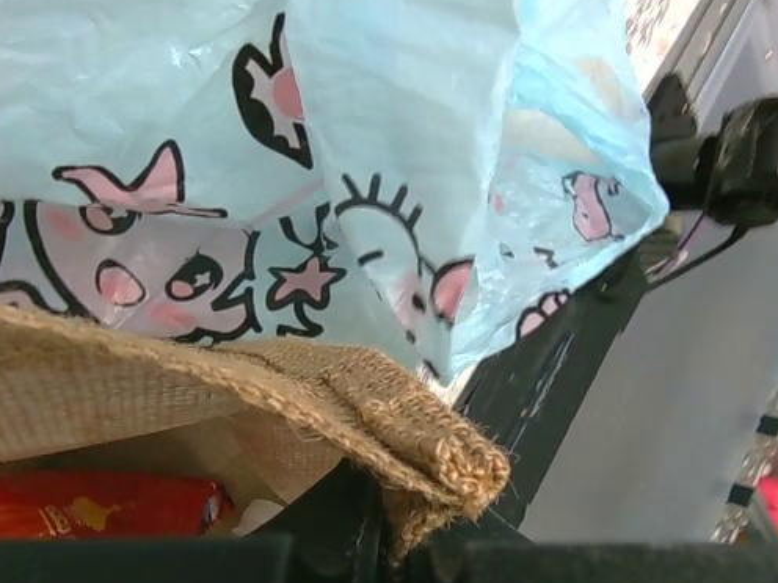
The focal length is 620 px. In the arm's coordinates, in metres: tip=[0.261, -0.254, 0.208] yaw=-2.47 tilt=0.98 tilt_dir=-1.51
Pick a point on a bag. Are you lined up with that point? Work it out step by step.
Bag: at (85, 188)
Going straight down, the gripper lands at: (141, 358)
Offset right in the picture ≈ -0.045 m
Offset up in the picture ≈ 0.062 m
Picture right, in the arm's axes = (cos(yaw), sin(yaw)) = (cos(-2.47), sin(-2.47)) = (-0.783, -0.622)
Picture up, in the arm's axes = (-sin(yaw), cos(yaw)) = (0.622, -0.783)
Move = offset right · picture right + offset up · picture up = -0.045 · (-0.783, -0.622) + 0.062 · (0.622, -0.783) = (0.074, -0.021) m
Goal = tip + move = (0.261, -0.254) + (0.074, -0.021) = (0.335, -0.275) m
Distance to move = √(0.074² + (-0.021)²) = 0.077 m
Lined up (within 0.02 m)? 0.077 ≥ 0.02, so no
